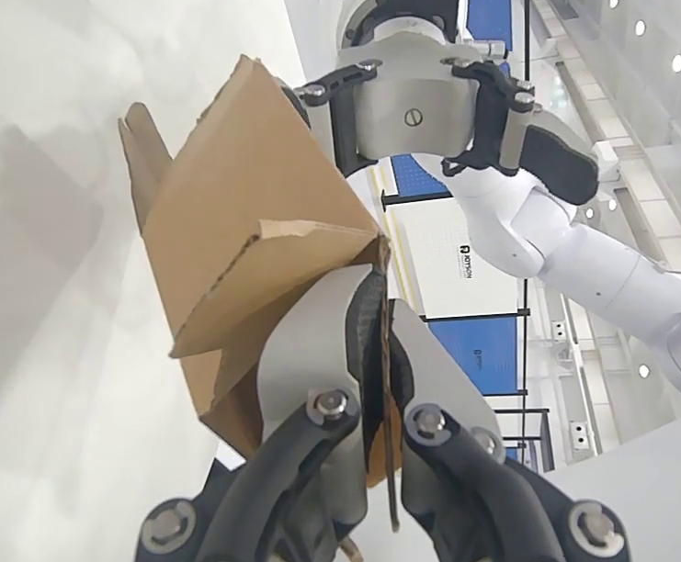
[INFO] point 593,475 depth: 395 millimeters.
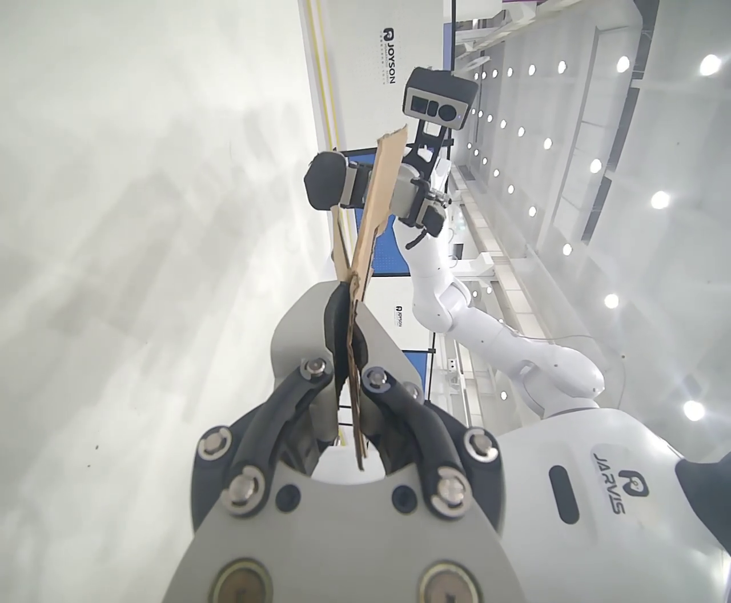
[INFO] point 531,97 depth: 4921 millimeters.
